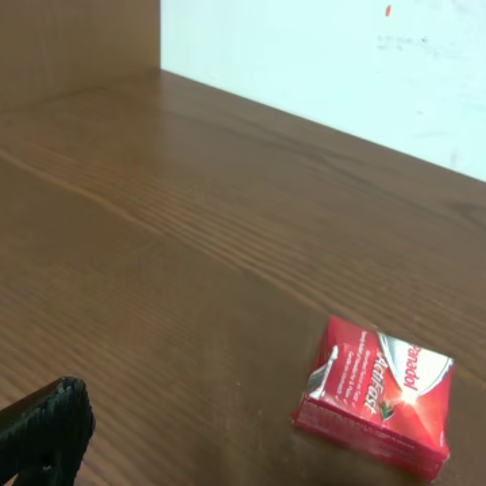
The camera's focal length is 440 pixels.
Quick check: width of the red box?
Answer:
0.078 m
